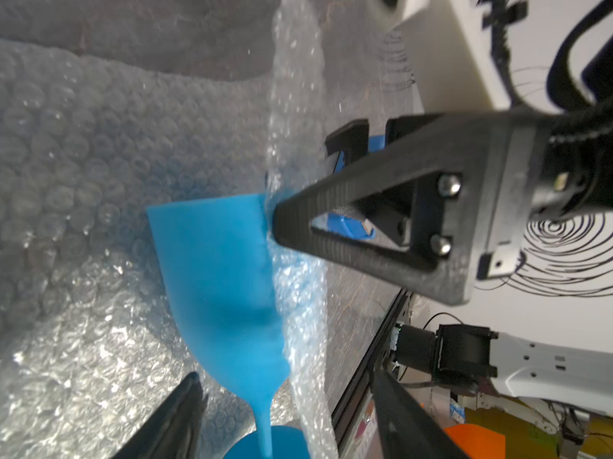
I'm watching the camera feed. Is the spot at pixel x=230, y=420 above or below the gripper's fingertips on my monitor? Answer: below
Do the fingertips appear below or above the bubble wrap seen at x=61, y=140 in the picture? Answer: below
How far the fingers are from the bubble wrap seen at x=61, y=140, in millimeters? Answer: ~131mm
